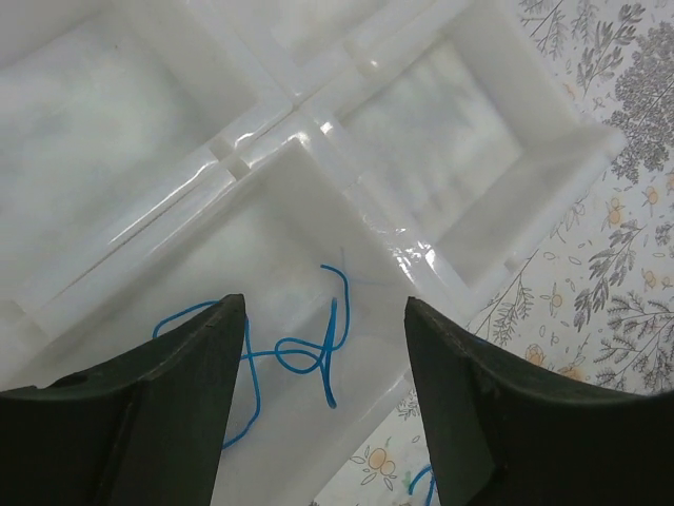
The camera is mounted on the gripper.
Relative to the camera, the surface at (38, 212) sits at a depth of 7.9 in.
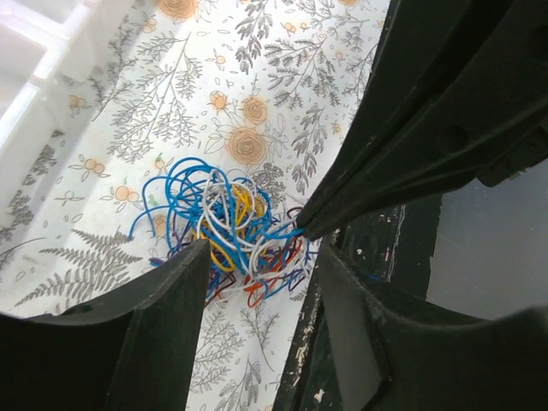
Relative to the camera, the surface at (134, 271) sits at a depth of 11.3 in.
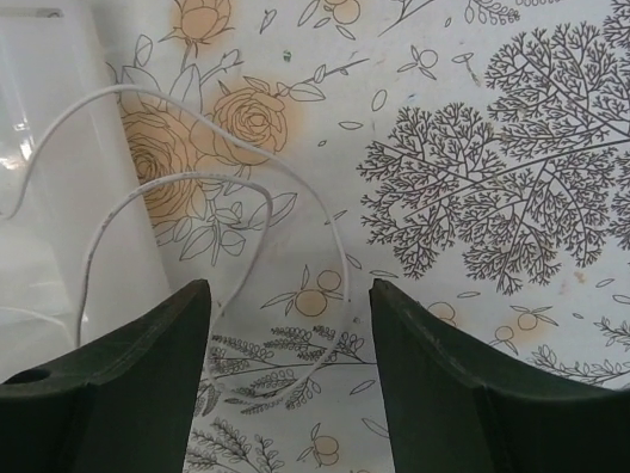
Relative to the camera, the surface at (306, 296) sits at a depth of 6.8 in.
